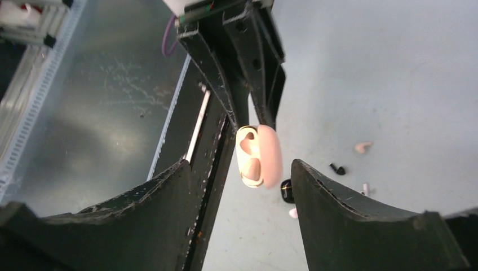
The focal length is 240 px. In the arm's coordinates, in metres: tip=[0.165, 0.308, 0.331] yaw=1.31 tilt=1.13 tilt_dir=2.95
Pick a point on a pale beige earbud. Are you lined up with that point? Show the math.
Pale beige earbud: at (257, 146)
Where the gripper would land if it went straight down: (251, 173)
Gap right in the picture ≈ 0.006 m
Gap up in the picture ≈ 0.022 m
Picture right, in the arm's axes = (cos(yaw), sin(yaw)) = (cos(1.31), sin(1.31)) = (0.258, 0.966)
Picture up, in the arm's axes = (-sin(yaw), cos(yaw)) = (-0.966, 0.258)
Move = gap right · picture right + gap up · picture up = 0.006 · (0.258, 0.966) + 0.022 · (-0.966, 0.258) = (-0.020, 0.011) m
Target = tip + move = (0.165, 0.308) + (-0.020, 0.011) = (0.145, 0.319) m
Distance to move = √((-0.020)² + 0.011²) = 0.023 m
Lined up (within 0.02 m)? 0.023 ≥ 0.02, so no
